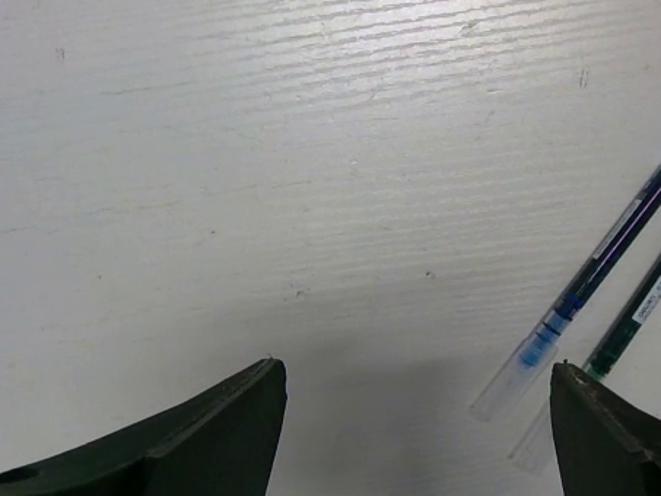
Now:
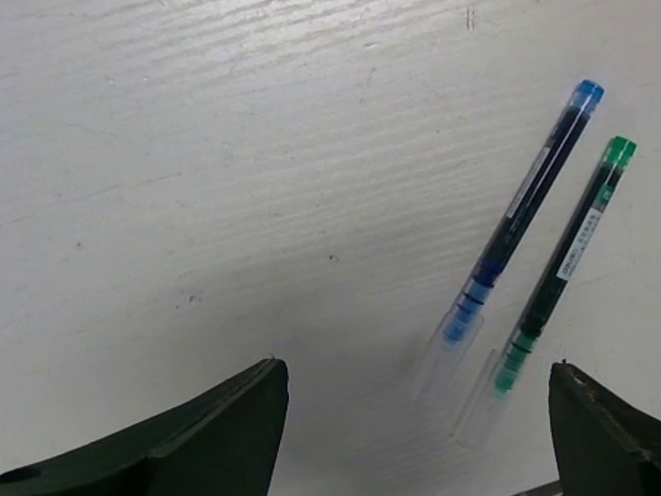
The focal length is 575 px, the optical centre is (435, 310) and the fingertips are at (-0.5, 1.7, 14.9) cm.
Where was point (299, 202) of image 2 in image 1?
[409, 220]
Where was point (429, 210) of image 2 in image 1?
[523, 243]
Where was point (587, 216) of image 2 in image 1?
out of view
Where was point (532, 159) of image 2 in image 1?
[623, 208]
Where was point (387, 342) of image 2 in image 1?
[465, 358]
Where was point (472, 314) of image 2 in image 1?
[548, 343]
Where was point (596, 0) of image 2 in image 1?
out of view
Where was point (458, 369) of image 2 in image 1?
[527, 394]
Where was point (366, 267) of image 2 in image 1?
[458, 287]
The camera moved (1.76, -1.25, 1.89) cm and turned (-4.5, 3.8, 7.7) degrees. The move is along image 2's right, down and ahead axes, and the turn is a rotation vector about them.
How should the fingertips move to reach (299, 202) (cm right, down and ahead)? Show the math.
In image 1: (409, 220)
Lens distortion: small
Corrected for the turn = (409, 220) rotated by (4.5, -3.8, -7.7) degrees = (355, 180)
Disparity in x = 355 - 299 = 56 px
Pixels from centre = 355 - 435 = -80 px
Depth = (focal length * move right - pixels from centre * move ahead) / disparity = (575 * 1.76 - (-80) * 1.89) / 56 = (1012 - (-151.2)) / 56 = 1163.2 / 56 = 20.8 cm
Right of the camera = (x - centre x) * depth / focal length = (299 - 435) * 20.8 / 575 = -4.9 cm
Down from the camera = (y - centre y) * depth / focal length = (202 - 310) * 20.8 / 575 = -3.9 cm
Offset = (right, down, depth) - fingertips = (-4.9, -3.9, 20.8) - (-0.5, 1.7, 14.9) = (-4.4, -5.6, 5.9) cm
Between the fingers? no
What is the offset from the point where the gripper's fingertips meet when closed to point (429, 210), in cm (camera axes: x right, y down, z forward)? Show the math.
In image 1: (523, 243)
Lens distortion: small
Corrected for the turn = (523, 243) rotated by (4.5, -3.8, -7.7) degrees = (472, 189)
Disparity in x = 472 - 429 = 43 px
Pixels from centre = 472 - 435 = 37 px
Depth = (focal length * move right - pixels from centre * move ahead) / disparity = (575 * 1.76 - 37 * 1.89) / 43 = (1012 - 69.93) / 43 = 942.07 / 43 = 21.9 cm
Right of the camera = (x - centre x) * depth / focal length = (429 - 435) * 21.9 / 575 = -0.2 cm
Down from the camera = (y - centre y) * depth / focal length = (210 - 310) * 21.9 / 575 = -3.8 cm
Offset = (right, down, depth) - fingertips = (-0.2, -3.8, 21.9) - (-0.5, 1.7, 14.9) = (0.3, -5.5, 7.0) cm
Between the fingers? no
